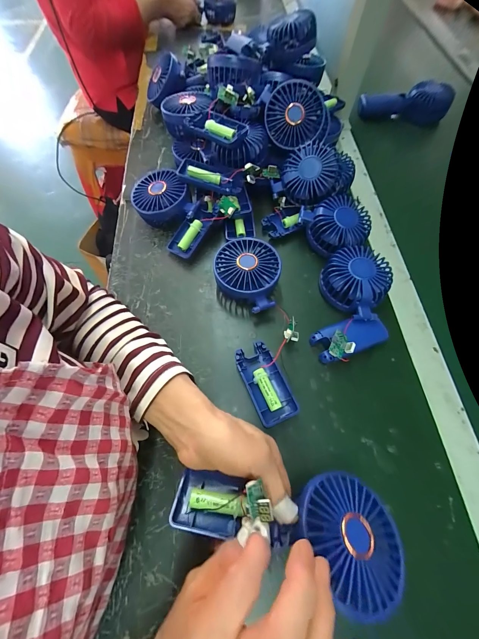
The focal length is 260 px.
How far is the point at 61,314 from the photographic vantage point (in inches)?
9.66

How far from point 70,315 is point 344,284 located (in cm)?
31.0

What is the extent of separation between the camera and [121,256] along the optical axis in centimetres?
39.3

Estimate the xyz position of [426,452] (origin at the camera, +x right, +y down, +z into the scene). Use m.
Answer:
(0.207, 0.147, 0.287)

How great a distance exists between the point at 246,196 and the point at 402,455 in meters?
0.40

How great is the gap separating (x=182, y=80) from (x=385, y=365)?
0.61 meters

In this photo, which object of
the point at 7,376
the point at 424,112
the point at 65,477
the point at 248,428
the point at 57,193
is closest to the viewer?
the point at 7,376

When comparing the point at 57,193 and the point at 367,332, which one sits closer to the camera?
the point at 367,332

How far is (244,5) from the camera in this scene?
907 mm

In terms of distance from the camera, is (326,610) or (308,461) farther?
(308,461)

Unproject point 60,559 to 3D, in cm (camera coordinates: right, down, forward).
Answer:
(-9.9, 13.3, 14.4)

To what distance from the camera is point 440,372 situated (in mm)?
324

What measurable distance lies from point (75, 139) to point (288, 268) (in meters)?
0.89

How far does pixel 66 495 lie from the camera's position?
0.15 m

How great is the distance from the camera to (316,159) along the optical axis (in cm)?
36.2

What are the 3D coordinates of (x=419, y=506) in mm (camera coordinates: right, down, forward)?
(182, 190, 263)

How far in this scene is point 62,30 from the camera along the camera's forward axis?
0.60 metres

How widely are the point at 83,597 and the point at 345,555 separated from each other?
173 millimetres

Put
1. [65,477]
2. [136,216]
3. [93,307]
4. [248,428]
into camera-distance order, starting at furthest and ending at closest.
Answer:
[136,216], [93,307], [248,428], [65,477]

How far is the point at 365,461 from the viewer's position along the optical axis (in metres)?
0.28

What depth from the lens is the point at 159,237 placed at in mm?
413

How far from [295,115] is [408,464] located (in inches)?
19.00

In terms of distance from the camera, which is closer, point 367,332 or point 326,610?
point 326,610
